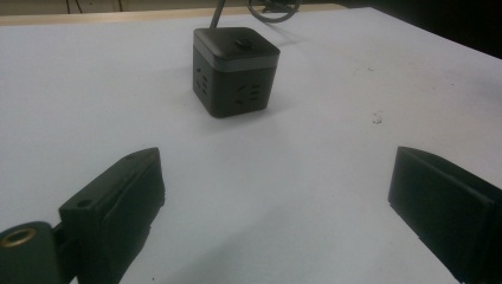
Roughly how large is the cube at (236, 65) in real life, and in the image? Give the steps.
Actual span ≈ 7.8 cm
Edge pixels: (236, 27), (236, 114)
Apparent span = 114 − 27 = 87 px
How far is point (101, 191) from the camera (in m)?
0.064
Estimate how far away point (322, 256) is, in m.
0.150
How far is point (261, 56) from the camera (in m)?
0.203
